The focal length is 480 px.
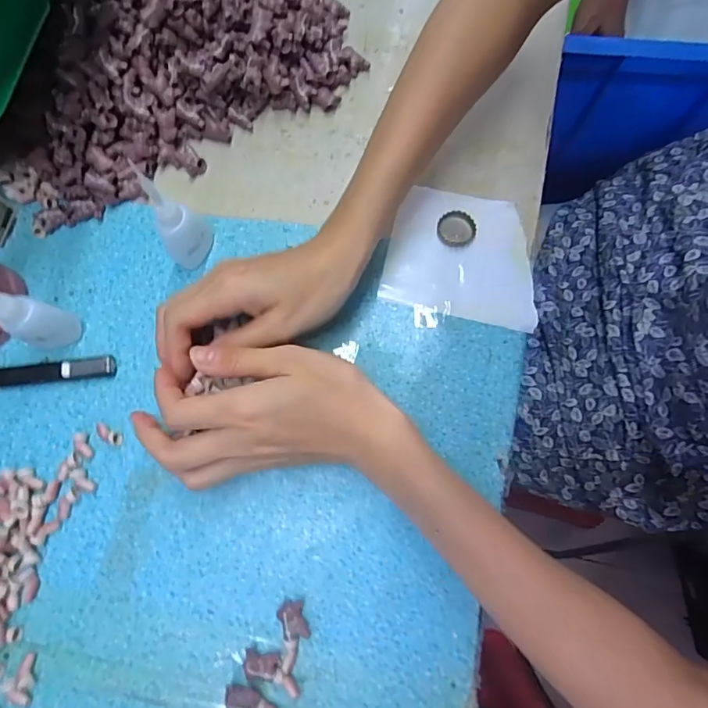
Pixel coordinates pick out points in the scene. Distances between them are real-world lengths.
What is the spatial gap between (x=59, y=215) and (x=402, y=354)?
279 mm

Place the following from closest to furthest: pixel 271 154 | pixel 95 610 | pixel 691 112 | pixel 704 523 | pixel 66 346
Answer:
pixel 95 610 < pixel 66 346 < pixel 271 154 < pixel 704 523 < pixel 691 112

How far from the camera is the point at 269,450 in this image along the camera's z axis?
0.905ft

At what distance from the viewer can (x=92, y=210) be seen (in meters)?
0.37

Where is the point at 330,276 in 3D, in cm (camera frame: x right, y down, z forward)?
(-1.4, -4.8, 29.3)

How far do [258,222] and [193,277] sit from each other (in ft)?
0.21

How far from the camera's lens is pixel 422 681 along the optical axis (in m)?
0.29

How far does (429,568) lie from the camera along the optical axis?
308mm

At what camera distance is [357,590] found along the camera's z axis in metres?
0.31

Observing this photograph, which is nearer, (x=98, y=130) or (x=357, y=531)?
(x=357, y=531)

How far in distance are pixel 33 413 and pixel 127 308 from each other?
9.6cm

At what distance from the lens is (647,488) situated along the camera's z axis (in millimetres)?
464

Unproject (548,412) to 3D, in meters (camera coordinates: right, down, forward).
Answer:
(0.195, 0.058, 0.477)

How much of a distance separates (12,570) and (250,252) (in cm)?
26.3

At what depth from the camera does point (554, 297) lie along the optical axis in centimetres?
50.9

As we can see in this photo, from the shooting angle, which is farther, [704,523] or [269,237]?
[704,523]

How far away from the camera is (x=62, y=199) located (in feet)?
1.20

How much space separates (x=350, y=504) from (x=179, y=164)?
0.961 feet

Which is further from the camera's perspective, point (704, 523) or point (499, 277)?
point (704, 523)

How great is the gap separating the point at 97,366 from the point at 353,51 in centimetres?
31.8

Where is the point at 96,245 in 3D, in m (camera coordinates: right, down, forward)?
(-0.198, -0.083, 0.368)

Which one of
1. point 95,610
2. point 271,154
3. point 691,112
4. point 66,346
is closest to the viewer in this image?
point 95,610

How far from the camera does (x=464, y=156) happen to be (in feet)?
1.25
